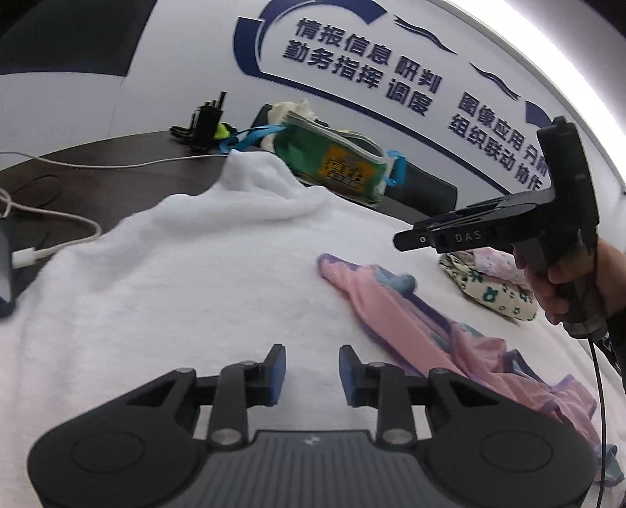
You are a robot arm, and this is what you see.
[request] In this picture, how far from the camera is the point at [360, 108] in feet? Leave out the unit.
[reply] 7.2
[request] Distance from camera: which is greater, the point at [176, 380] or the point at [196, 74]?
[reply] point at [196, 74]
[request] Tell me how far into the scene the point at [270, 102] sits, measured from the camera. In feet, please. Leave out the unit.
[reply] 7.2
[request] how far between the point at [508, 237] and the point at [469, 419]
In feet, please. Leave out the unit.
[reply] 0.5
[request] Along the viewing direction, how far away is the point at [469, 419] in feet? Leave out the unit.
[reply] 0.2
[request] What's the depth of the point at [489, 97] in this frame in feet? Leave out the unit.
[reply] 6.6
